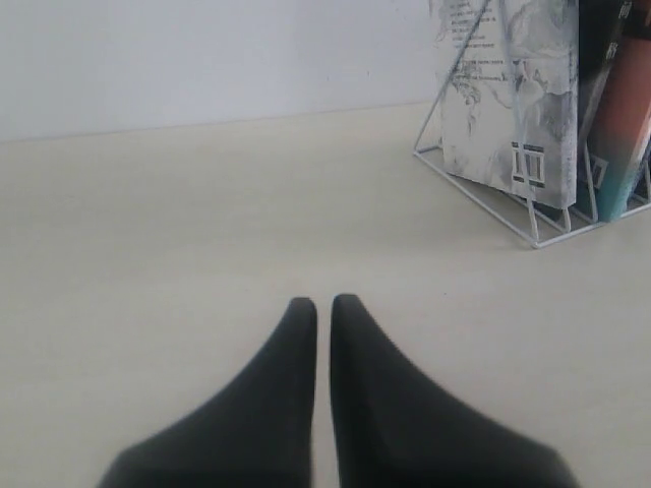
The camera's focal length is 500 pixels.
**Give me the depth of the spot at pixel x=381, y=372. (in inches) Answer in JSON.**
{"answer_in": 3.4}

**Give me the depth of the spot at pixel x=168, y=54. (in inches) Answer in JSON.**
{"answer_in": 24.4}

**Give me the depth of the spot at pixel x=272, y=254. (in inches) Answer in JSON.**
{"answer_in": 17.1}

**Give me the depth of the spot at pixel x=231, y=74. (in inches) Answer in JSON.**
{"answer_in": 25.4}

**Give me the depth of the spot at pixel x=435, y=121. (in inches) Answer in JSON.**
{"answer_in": 25.5}

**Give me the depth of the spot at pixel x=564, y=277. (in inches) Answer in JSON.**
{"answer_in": 15.4}

